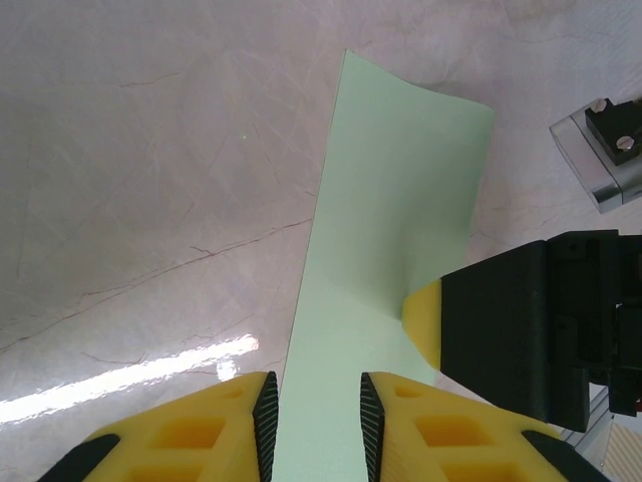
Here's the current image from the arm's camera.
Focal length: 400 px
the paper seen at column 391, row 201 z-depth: 17.9 centimeters
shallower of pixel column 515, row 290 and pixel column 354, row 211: Pixel column 515, row 290
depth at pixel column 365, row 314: 18.3 centimeters
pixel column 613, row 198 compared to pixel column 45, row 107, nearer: Pixel column 45, row 107
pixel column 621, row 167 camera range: 15.4 centimeters
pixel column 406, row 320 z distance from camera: 18.1 centimeters
